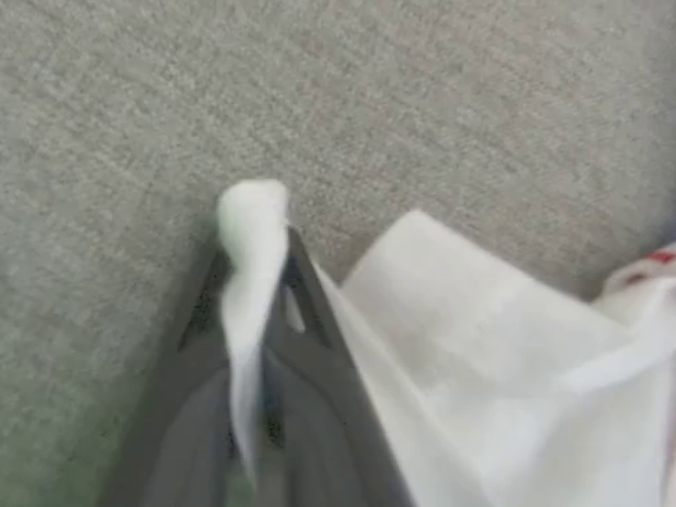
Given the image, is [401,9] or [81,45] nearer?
[81,45]

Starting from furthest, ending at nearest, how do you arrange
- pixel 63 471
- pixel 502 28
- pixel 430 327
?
pixel 502 28, pixel 430 327, pixel 63 471

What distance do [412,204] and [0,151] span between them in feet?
0.198

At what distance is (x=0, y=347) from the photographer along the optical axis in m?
0.076

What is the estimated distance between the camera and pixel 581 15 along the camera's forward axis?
5.30 inches

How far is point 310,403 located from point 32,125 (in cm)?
4.9

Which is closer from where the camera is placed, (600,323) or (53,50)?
(53,50)

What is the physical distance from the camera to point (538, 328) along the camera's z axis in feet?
0.358

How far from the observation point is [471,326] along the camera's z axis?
4.13 inches

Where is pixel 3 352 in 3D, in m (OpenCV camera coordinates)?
(-0.040, 0.012, 0.076)

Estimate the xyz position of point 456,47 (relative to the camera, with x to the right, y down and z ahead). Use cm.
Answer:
(2.0, -3.5, 11.7)

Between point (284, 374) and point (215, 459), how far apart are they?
12mm

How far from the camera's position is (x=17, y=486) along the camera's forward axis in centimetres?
7.5

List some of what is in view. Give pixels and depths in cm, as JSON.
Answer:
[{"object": "white sleeve cloth", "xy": [524, 417], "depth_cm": 10.7}]

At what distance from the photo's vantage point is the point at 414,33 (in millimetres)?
113

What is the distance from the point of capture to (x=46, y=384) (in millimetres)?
78

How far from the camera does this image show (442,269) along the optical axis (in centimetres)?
10.5

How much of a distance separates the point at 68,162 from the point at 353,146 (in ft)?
0.141
